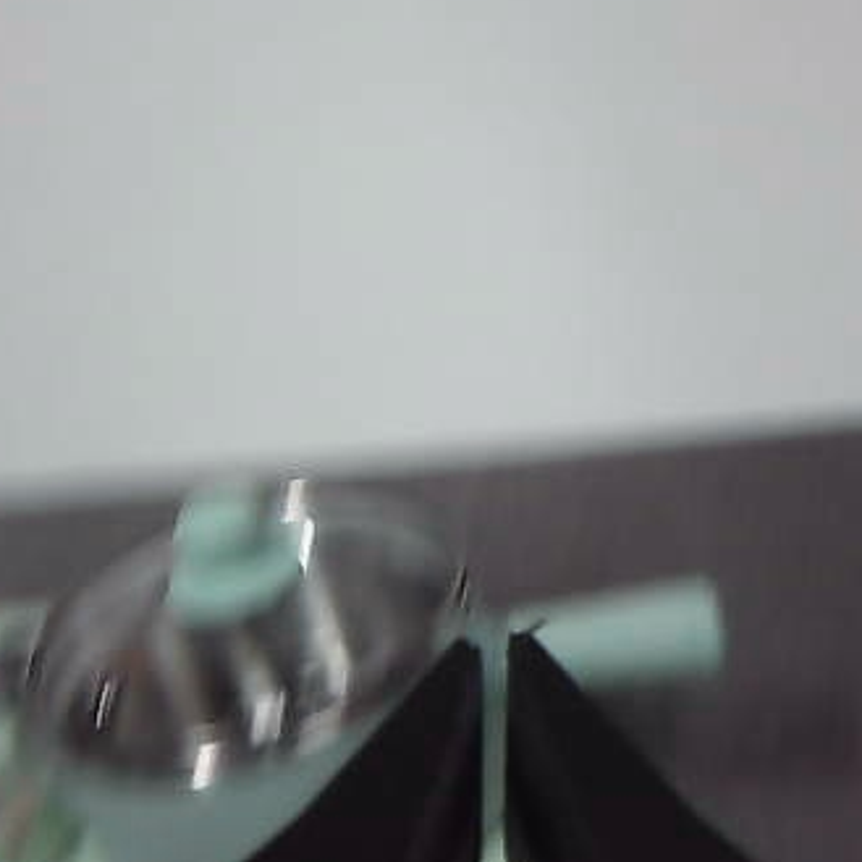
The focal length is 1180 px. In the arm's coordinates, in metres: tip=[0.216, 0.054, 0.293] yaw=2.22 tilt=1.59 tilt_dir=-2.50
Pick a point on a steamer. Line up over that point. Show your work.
Steamer: pixel (192, 805)
Spot straight below the gripper: below the image
Offset right in the image ≈ -0.124 m
Offset up in the image ≈ 0.181 m
Image right, in the arm's axes = (cos(yaw), sin(yaw)) = (cos(2.22), sin(2.22)) = (-0.605, 0.797)
Image up, in the arm's axes = (-sin(yaw), cos(yaw)) = (-0.797, -0.605)
Move = offset right × image right + offset up × image up = -0.124 × (-0.605, 0.797) + 0.181 × (-0.797, -0.605) = (-0.069, -0.208) m
New position = tip + move = (0.216, 0.054) + (-0.069, -0.208) = (0.147, -0.154) m
Length of the move = √((-0.069)² + (-0.208)²) = 0.219 m
Lined up to begin with (within 0.02 m)? 0.219 ≥ 0.02, so no
